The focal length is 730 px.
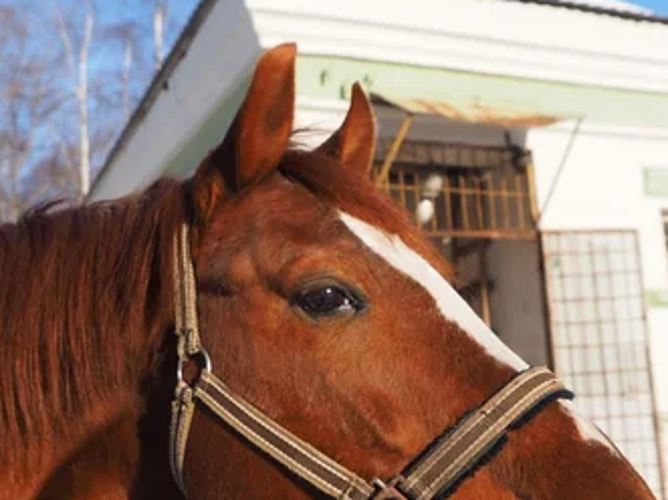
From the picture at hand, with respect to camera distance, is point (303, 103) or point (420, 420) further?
point (303, 103)

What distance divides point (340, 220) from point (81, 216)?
1.71ft

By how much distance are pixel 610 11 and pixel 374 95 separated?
2.96 metres

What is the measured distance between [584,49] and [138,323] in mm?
6825

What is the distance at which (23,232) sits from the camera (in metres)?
1.44

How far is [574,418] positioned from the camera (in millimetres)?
1266

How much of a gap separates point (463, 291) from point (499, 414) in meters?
0.66

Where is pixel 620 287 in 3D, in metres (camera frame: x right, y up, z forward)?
(2.75, -0.36, 6.92)

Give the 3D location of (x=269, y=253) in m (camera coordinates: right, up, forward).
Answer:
(-0.12, -0.01, 1.34)

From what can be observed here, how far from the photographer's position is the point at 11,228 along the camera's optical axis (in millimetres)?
1472

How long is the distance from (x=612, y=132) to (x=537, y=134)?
0.87 m

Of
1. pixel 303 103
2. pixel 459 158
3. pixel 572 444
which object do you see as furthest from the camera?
pixel 459 158

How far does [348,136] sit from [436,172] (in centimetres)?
625

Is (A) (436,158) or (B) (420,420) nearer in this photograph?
(B) (420,420)

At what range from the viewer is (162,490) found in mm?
1408

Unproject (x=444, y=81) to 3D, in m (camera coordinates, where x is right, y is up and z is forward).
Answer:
(1.00, 1.52, 6.56)

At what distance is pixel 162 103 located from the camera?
7935mm

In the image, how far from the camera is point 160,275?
4.46 ft

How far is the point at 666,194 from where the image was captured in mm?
7477

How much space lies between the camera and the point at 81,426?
4.36 feet

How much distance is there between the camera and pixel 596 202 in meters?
7.18

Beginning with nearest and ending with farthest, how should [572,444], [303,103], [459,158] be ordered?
1. [572,444]
2. [303,103]
3. [459,158]

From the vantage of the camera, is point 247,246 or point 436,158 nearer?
point 247,246
